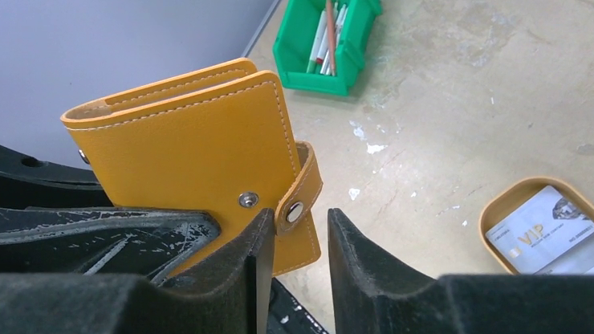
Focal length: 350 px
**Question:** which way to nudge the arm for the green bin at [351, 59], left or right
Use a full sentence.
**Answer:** With the gripper as reference, the green bin sits to the right.

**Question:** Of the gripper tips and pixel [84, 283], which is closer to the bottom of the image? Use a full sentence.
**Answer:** Pixel [84, 283] is closer to the bottom edge than the gripper tips.

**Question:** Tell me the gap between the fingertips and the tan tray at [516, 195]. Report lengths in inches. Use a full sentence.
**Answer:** The gap between the jaw tips and the tan tray is about 13.0 inches.

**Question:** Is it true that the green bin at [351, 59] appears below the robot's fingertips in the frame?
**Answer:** No.

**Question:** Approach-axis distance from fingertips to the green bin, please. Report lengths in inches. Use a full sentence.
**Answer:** Measured along the approach axis, the fingertips are short of the green bin by 14.2 inches.

